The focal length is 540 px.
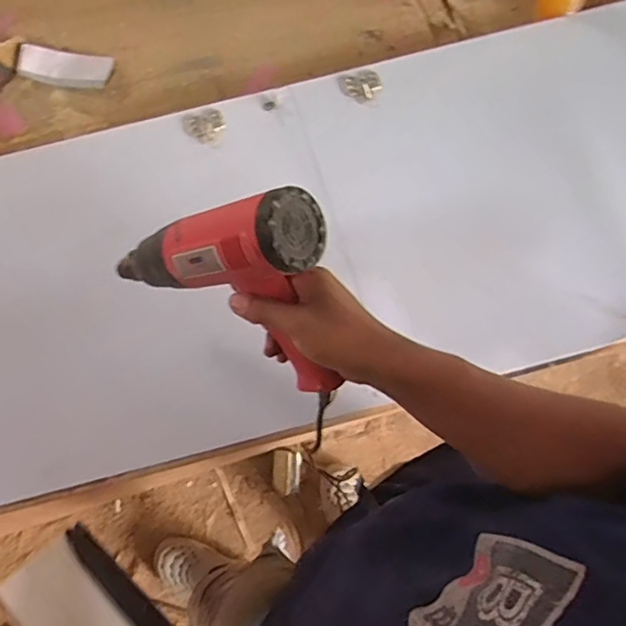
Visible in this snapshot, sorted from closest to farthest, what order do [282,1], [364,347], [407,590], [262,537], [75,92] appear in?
[407,590]
[364,347]
[75,92]
[282,1]
[262,537]

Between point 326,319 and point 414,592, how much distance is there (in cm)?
19.9

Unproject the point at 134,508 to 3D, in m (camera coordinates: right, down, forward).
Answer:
(-0.480, 0.521, 1.431)

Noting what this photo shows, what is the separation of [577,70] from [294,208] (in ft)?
2.128

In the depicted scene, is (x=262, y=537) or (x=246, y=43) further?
(x=262, y=537)

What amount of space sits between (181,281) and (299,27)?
0.564 meters

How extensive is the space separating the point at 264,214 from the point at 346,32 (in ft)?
1.957

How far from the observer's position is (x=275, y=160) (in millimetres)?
752

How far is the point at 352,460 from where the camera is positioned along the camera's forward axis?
58.93 inches

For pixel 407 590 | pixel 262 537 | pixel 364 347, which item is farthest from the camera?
pixel 262 537

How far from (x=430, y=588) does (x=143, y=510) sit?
1.246 metres

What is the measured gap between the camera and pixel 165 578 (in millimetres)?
1357

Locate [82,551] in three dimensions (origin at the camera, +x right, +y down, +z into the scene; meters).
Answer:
(-0.250, 0.257, 0.574)

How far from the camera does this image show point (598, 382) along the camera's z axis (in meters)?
1.577

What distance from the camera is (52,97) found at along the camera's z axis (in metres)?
0.785

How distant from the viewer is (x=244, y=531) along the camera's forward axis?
1.439 m

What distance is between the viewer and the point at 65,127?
0.778 meters

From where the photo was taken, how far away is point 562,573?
28.3 cm

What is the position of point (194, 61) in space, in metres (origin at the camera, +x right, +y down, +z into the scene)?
(-0.186, -0.392, 0.817)

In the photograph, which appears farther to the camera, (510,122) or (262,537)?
(262,537)

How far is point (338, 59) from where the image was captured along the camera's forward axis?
85.3 centimetres

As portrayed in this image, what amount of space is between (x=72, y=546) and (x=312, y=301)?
387mm

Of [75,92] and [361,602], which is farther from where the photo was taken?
[75,92]
